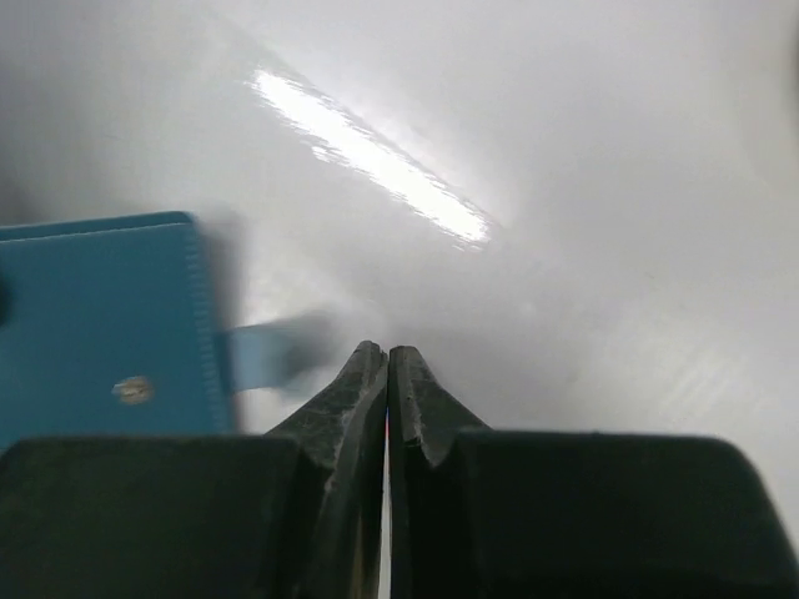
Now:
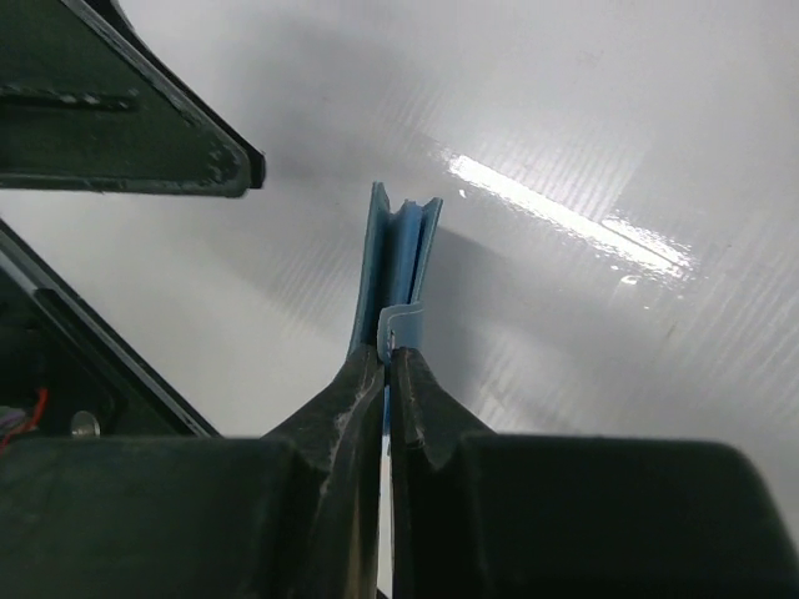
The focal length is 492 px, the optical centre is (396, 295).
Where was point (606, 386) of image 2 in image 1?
hidden
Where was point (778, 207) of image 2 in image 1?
[701, 235]
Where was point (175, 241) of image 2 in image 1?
out of view
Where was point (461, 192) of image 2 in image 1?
[315, 150]
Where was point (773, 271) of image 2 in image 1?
[686, 310]
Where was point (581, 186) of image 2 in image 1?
[484, 170]
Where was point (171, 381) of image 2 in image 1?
out of view
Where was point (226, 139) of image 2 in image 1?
moved
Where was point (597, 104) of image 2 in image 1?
[517, 58]
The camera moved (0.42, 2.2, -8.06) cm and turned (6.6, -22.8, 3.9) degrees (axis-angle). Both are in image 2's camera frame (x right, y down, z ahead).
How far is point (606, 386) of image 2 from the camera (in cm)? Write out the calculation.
Same point in image 1: hidden, so can't triangulate
Depth by eye ≈ 21.6 cm
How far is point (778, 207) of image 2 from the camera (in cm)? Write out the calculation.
Same point in image 1: (701, 235)
Lens distortion: small
With the camera's turn undone = (701, 235) rotated by (-6.6, 22.8, -3.9) degrees = (1073, 240)
Disparity in x = 1073 - 778 = 295 px
Pixels from centre = 1073 - 396 = 677 px
Depth = (focal length × move right - pixels from centre × move ahead) / disparity = (492 × 0.42 - 677 × (-8.06)) / 295 = (206.64 - (-5456.62)) / 295 = 5663.26 / 295 = 19.2 cm
